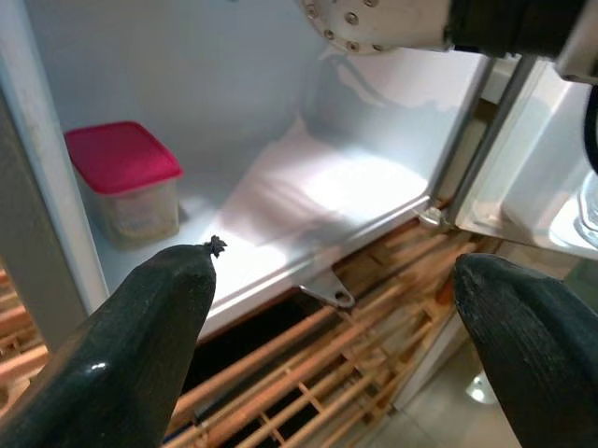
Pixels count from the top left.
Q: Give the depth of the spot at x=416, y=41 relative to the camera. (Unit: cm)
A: 16.8 centimetres
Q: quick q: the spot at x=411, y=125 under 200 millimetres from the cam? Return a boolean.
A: False
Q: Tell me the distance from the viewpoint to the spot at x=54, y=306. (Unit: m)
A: 0.194 metres
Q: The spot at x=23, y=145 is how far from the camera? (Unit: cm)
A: 14.1 centimetres
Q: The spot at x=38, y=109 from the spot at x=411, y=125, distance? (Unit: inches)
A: 15.1 inches
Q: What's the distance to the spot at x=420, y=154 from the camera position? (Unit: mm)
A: 447 millimetres
